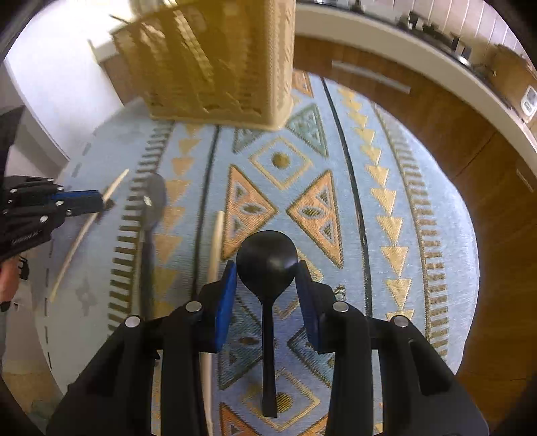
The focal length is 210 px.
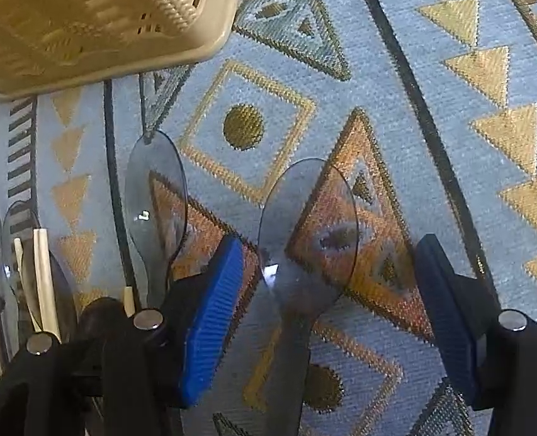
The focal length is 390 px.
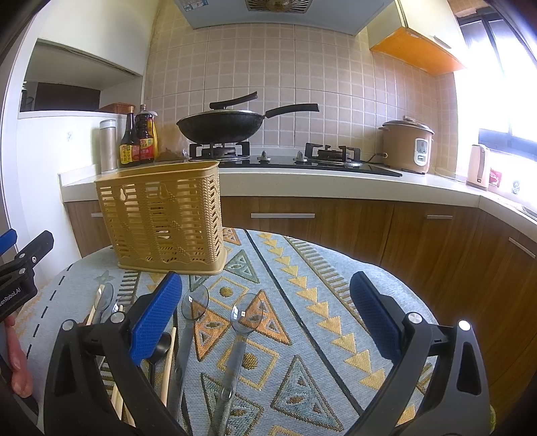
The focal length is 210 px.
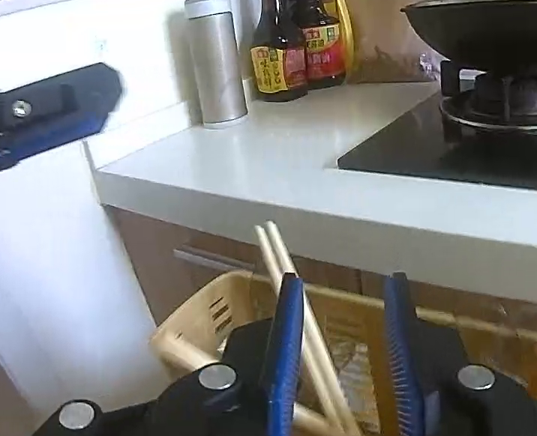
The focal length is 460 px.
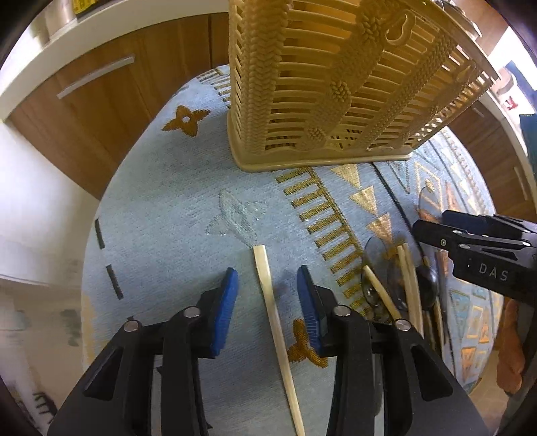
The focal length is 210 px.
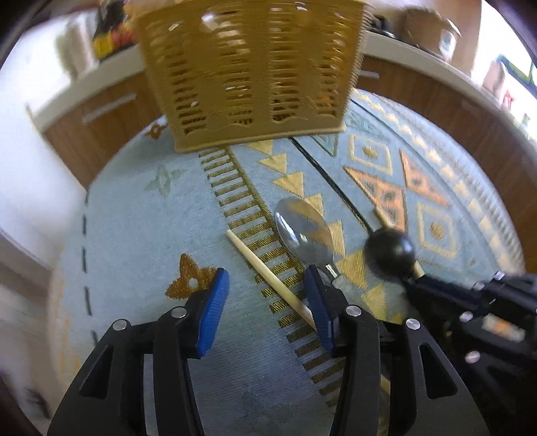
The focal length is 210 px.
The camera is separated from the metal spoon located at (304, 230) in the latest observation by 13.3 cm.
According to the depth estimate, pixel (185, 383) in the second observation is 7.4 cm from the camera.
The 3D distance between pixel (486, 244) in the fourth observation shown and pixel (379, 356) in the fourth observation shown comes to 13.4 cm.
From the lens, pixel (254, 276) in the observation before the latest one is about 13.0 cm away.
